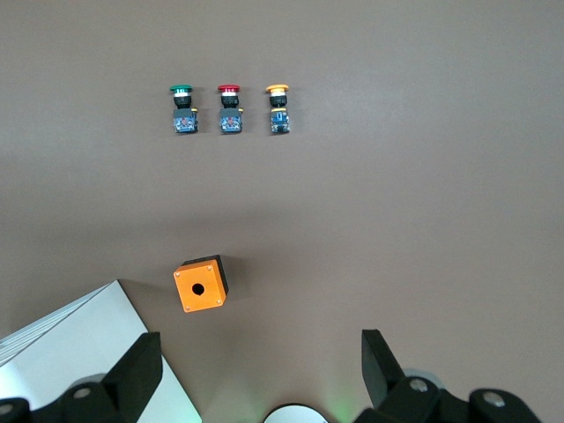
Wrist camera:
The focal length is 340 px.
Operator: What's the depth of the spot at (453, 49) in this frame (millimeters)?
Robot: 577
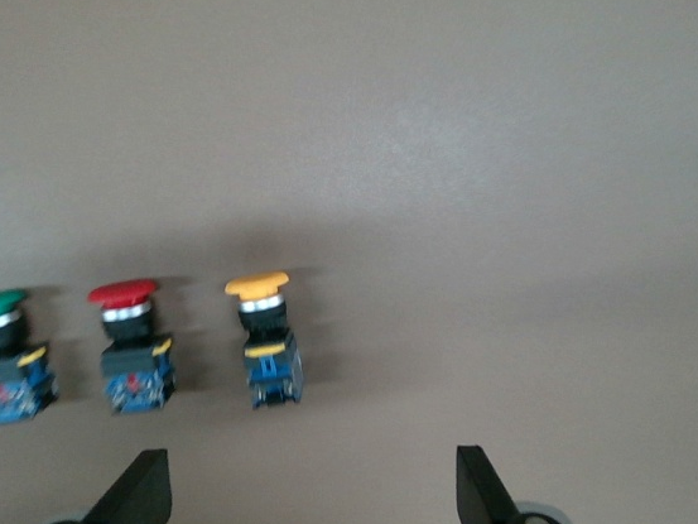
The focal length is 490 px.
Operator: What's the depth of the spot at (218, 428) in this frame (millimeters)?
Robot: 332
